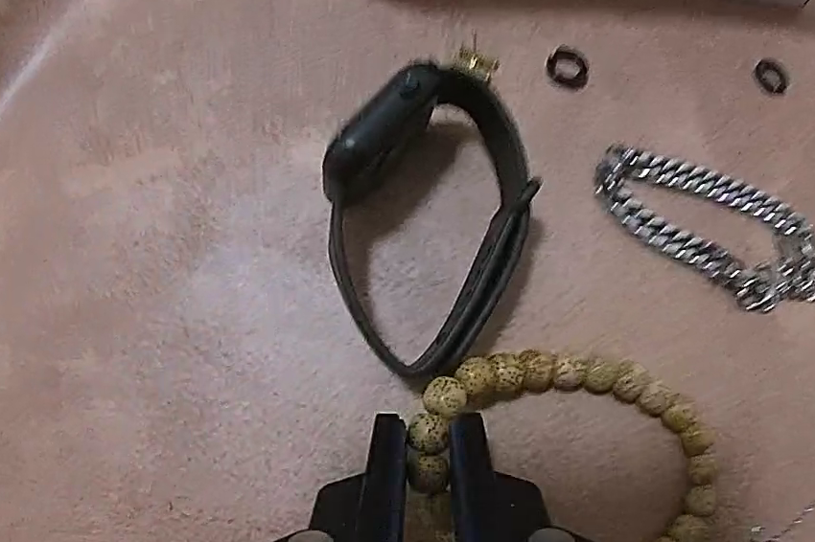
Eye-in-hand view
How broad is the black smartwatch at (395, 117) (mm)? Reply in plain English.

Just about 51 mm.

Say the depth of the black smartwatch at (395, 117). Use mm. Reply in plain English.

133 mm from the camera.

